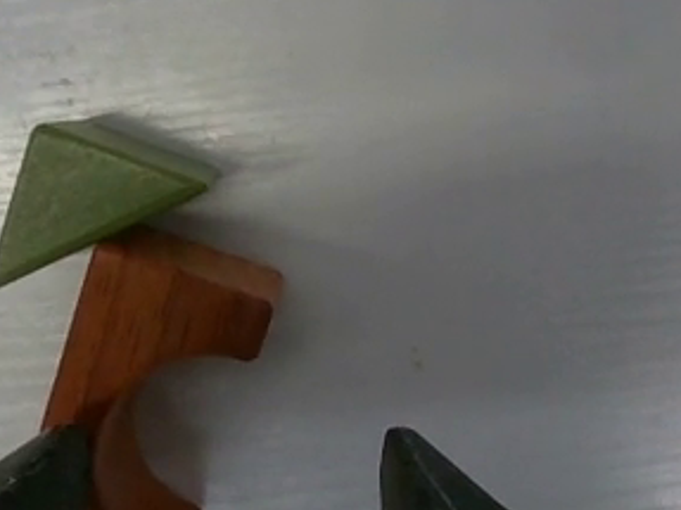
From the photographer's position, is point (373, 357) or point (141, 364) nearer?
point (141, 364)

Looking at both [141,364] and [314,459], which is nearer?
[141,364]

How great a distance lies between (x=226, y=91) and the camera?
16.8cm

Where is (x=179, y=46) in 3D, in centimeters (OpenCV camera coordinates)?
(-2.9, -3.7, 16.7)

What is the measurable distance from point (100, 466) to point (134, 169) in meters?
0.050

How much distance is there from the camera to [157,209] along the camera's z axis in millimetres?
149

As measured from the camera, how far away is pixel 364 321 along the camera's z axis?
176 mm

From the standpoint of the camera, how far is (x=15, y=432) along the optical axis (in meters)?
0.177

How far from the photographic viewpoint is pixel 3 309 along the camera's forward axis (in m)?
0.173

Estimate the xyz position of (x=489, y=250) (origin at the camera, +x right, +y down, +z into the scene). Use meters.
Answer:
(0.027, -0.001, 0.175)

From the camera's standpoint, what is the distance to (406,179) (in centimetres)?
17.2

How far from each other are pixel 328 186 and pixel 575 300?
1.99 inches

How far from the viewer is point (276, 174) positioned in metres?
0.171

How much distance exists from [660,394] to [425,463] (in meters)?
0.075

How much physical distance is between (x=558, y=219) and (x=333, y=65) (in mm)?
49

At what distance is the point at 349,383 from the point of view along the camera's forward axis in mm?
178

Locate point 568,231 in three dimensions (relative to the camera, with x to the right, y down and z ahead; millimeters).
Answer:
(41, -4, 175)

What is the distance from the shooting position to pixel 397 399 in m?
0.179

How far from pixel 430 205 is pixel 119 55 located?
0.062 meters

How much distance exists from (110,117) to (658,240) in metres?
0.102
